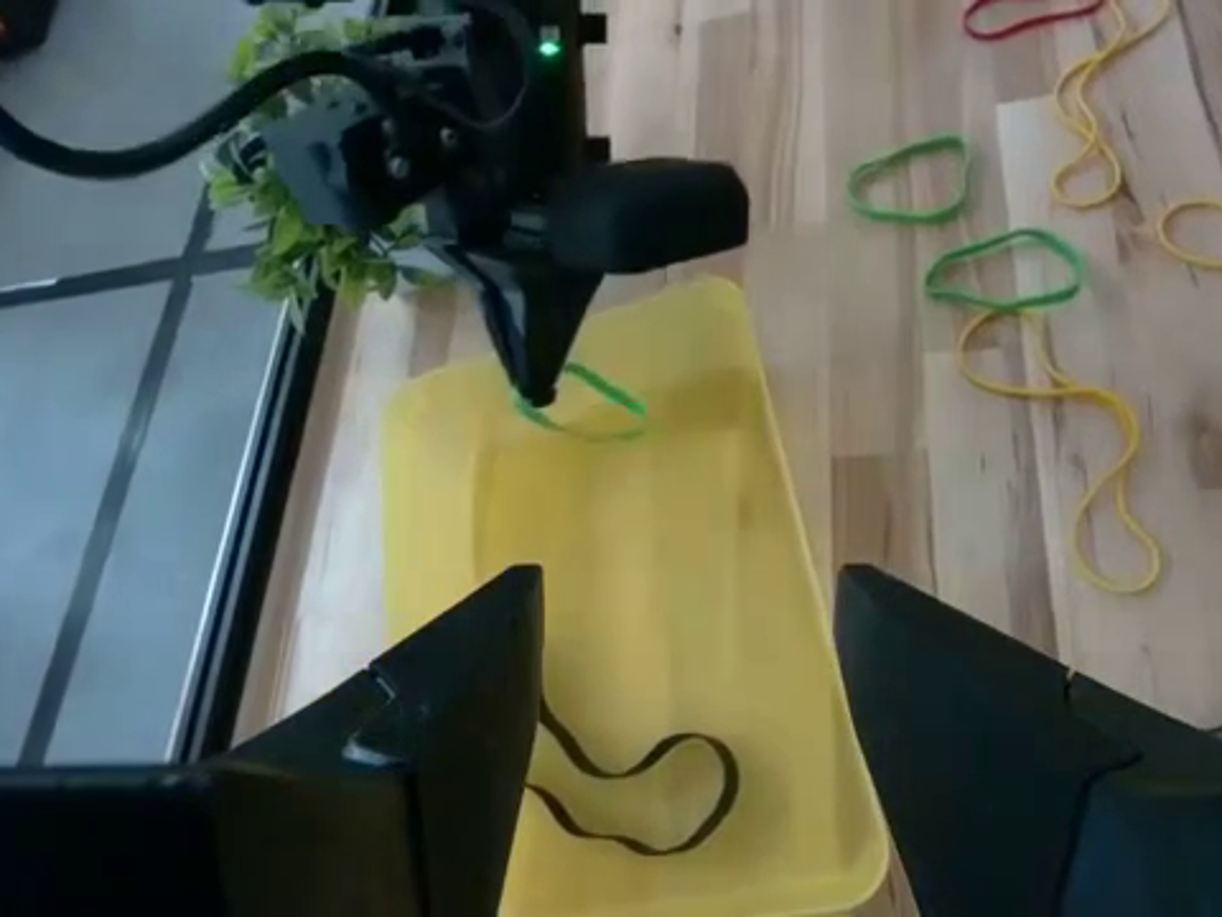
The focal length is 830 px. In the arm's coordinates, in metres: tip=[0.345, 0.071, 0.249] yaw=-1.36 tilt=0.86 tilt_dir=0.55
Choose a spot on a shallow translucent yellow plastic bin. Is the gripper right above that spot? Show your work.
Shallow translucent yellow plastic bin: at (658, 523)
Going straight down, the gripper lands at: (894, 777)
Error right in the image ≈ -0.097 m
Error up in the image ≈ 0.121 m
Image right, in the arm's axes = (cos(yaw), sin(yaw)) = (cos(-1.36), sin(-1.36)) = (0.209, -0.978)
Image up, in the arm's axes = (-sin(yaw), cos(yaw)) = (0.978, 0.209)
Move = error right × image right + error up × image up = -0.097 × (0.209, -0.978) + 0.121 × (0.978, 0.209) = (0.098, 0.120) m
Target = tip + move = (0.345, 0.071) + (0.098, 0.120) = (0.443, 0.191) m
Length of the move = √(0.098² + 0.120²) = 0.155 m
Lined up (within 0.02 m)? 0.155 ≥ 0.02, so no
